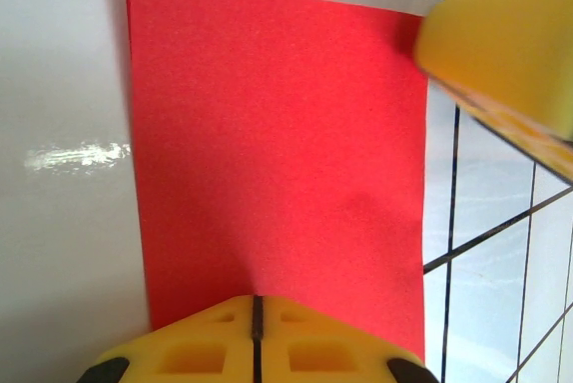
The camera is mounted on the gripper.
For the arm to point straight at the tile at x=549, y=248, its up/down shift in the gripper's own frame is 0.09 m down.
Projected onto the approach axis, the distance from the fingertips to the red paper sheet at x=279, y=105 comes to 0.02 m.
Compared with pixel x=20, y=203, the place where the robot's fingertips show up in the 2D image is lower.
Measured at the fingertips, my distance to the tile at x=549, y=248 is 0.25 m.
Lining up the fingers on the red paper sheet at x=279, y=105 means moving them 0.00 m to the right and 0.04 m up.
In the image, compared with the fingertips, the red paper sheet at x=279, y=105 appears higher.
